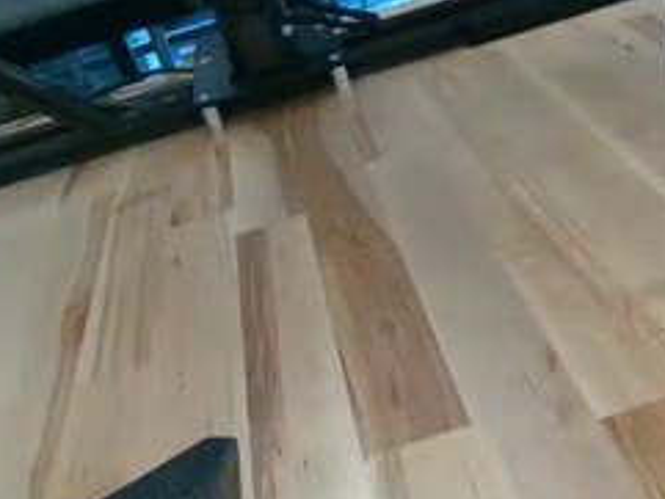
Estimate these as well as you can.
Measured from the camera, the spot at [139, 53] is 109 centimetres away.
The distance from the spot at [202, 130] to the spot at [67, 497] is 41 centimetres.
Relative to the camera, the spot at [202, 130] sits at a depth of 73 centimetres.
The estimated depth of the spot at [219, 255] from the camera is 53 centimetres.
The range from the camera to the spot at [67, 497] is 37 centimetres.
